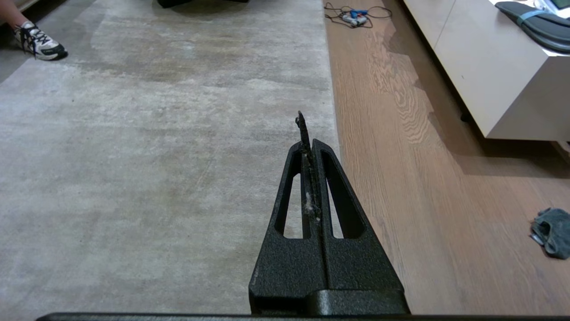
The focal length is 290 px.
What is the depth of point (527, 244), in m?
0.824
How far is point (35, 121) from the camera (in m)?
1.075
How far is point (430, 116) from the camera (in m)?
1.174
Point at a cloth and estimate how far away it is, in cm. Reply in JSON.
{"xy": [552, 231], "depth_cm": 79.9}
